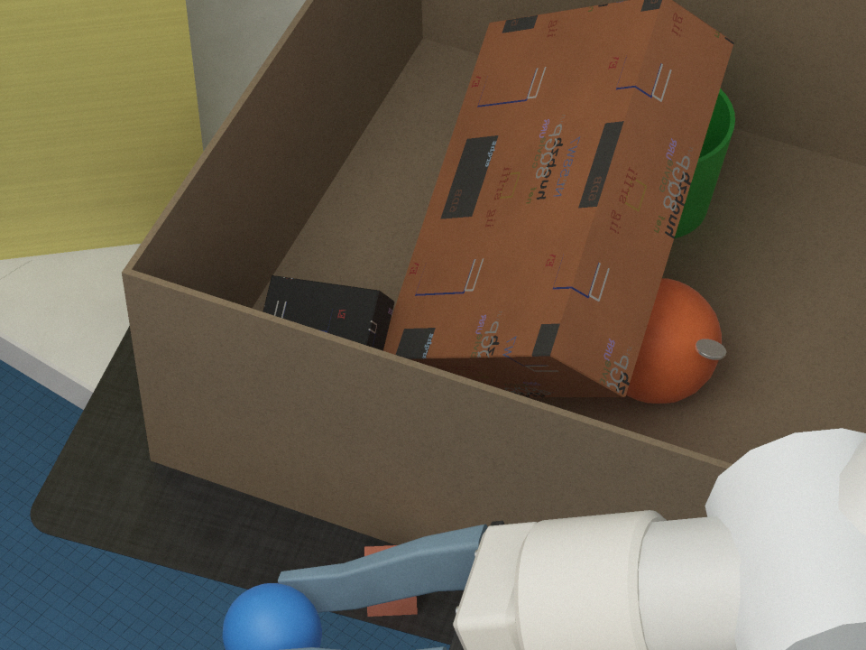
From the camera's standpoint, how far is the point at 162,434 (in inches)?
67.78

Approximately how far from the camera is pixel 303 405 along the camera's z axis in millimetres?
1639

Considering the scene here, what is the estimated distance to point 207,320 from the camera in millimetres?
1618

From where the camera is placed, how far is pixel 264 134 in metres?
1.752

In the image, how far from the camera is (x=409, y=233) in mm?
1861

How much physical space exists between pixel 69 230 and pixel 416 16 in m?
0.286

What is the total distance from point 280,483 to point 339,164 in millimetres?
275

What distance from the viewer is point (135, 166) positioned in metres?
1.811

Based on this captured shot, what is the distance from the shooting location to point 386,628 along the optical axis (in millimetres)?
2713

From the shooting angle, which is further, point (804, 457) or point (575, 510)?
point (575, 510)

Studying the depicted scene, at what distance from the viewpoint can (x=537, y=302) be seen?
164.2 cm

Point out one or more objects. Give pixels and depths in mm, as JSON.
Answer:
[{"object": "coin", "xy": [710, 349], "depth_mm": 1708}]

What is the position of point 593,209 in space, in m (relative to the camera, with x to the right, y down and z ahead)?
(0.090, -0.065, 1.639)

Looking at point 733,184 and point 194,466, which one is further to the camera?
point 733,184

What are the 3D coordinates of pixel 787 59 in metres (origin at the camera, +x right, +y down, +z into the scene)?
(0.227, -0.170, 1.850)

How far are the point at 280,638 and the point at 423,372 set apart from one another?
362mm

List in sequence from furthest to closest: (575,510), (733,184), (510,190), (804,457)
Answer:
1. (733,184)
2. (510,190)
3. (575,510)
4. (804,457)

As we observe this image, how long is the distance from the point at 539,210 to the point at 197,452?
250mm
